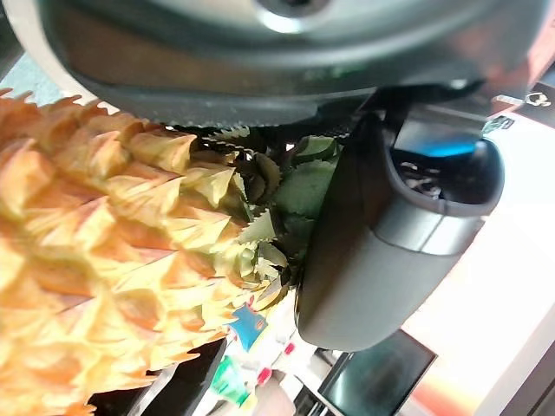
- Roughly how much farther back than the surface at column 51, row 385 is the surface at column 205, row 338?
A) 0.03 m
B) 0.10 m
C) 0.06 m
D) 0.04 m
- A) 0.03 m
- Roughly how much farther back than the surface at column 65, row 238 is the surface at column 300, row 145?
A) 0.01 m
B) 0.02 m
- B) 0.02 m
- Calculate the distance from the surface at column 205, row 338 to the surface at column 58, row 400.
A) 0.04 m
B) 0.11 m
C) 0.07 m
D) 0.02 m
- A) 0.04 m
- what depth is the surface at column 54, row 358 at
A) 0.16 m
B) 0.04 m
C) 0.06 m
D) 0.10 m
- C) 0.06 m
